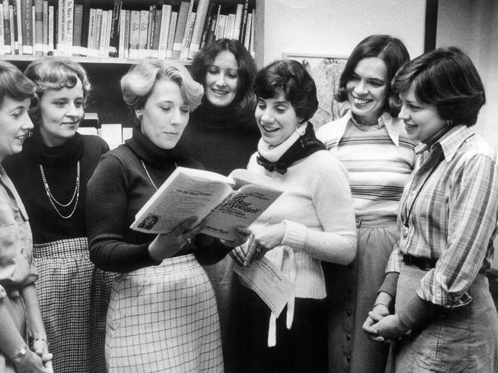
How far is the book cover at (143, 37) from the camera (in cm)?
270.9
